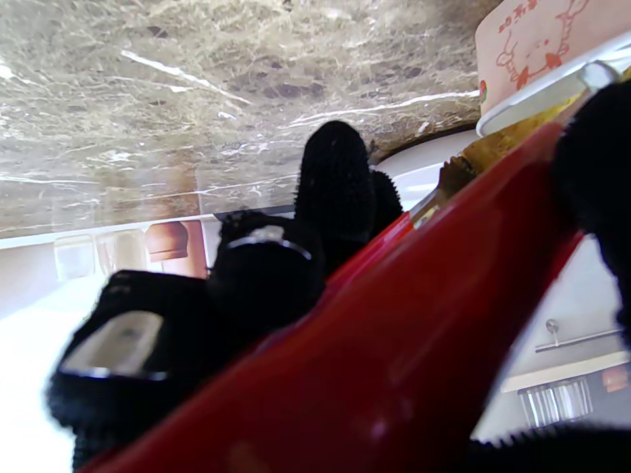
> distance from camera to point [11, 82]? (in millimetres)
Relative to the camera, point [11, 82] sits at a depth of 184 millimetres.
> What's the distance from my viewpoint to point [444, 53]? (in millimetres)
The estimated depth of point [444, 53] from the camera is 215 millimetres.
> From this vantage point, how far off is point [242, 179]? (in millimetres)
Judging by eye, point [242, 179] is 437 millimetres from the camera.
